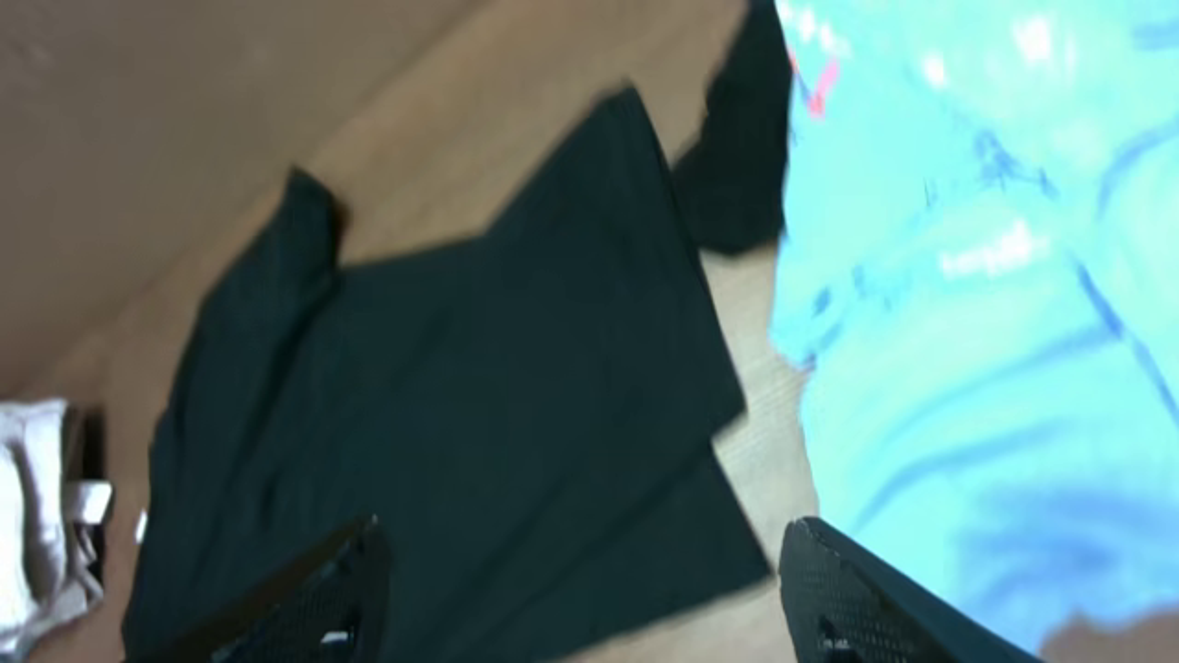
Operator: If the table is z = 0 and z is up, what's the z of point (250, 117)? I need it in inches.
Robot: Around 2.7 inches
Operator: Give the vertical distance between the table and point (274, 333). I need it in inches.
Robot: Around 1.0 inches
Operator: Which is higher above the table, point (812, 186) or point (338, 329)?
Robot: Point (812, 186)
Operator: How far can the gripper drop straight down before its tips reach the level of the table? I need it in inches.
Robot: Around 12.8 inches
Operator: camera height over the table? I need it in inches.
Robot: Around 16.4 inches
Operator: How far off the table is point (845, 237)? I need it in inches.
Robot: Around 0.6 inches
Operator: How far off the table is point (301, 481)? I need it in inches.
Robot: Around 0.0 inches
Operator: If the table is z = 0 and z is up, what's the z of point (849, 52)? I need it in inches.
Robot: Around 0.6 inches
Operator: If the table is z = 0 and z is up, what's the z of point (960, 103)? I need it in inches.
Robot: Around 0.7 inches
